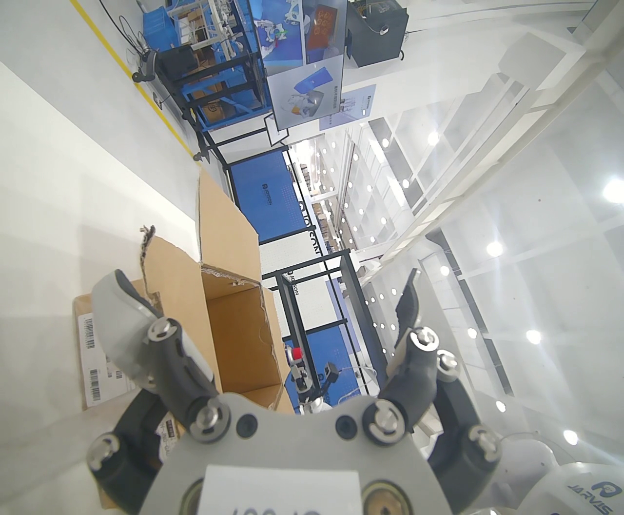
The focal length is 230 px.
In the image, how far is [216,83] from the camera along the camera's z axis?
240.6cm

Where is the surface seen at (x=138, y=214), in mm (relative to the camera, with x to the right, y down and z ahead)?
(-292, -85, 416)

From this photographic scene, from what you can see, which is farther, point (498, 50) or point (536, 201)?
point (536, 201)

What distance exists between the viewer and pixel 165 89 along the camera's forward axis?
2254 millimetres

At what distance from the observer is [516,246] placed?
3.89m

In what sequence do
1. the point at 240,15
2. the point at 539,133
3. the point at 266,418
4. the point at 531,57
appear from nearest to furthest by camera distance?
the point at 266,418, the point at 240,15, the point at 531,57, the point at 539,133

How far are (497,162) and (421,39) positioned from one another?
103.83 inches

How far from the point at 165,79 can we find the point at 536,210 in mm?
5490

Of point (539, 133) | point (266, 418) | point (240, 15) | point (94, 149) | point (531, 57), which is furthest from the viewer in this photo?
point (539, 133)

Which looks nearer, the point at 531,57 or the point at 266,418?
the point at 266,418

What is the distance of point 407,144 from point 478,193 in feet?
5.45

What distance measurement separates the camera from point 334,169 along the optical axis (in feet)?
16.86

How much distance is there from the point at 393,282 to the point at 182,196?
16.667ft

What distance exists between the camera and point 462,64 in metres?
3.07

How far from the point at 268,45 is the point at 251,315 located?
2.35m

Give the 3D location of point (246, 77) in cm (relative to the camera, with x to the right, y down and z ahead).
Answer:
(-49.9, -178.9, 220.0)

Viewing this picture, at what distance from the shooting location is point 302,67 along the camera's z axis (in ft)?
6.90

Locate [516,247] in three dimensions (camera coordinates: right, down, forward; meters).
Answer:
(3.820, -0.257, 3.883)

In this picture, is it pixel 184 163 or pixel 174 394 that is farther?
pixel 184 163

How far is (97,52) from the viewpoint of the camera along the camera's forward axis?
51.84 inches

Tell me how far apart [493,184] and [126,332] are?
18.882 feet

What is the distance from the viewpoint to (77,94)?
3.659ft

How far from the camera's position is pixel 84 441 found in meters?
0.21
